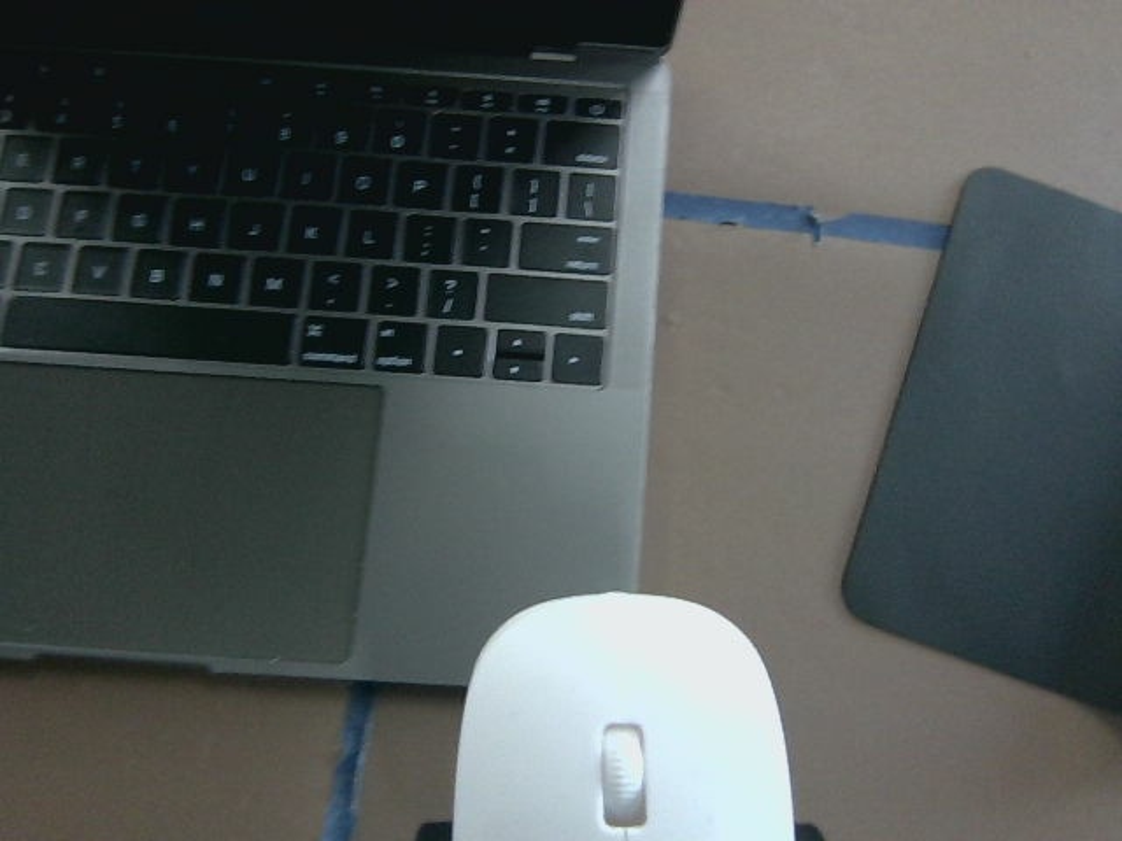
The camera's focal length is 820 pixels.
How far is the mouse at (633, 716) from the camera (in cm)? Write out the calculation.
Physical size ~ 5.5 cm
Edges: (463, 716), (779, 716)
Size in pixels = 779 - 463 = 316 px
Distance from the camera = focal length * physical size / size in pixels = 820 * 5.5 / 316 = 14.3 cm
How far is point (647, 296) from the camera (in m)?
0.267
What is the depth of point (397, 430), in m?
0.258
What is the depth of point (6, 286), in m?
0.261
